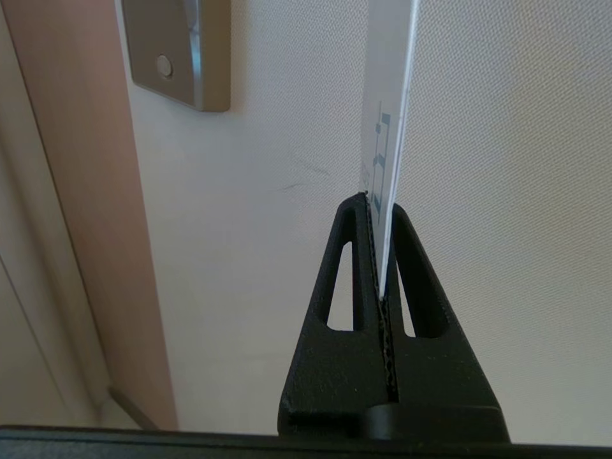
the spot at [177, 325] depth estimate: 44.8 cm
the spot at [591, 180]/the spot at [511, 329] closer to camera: The spot at [591, 180]
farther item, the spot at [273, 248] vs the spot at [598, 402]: The spot at [273, 248]
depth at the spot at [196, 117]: 27.4 cm
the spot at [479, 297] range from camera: 20.3 cm
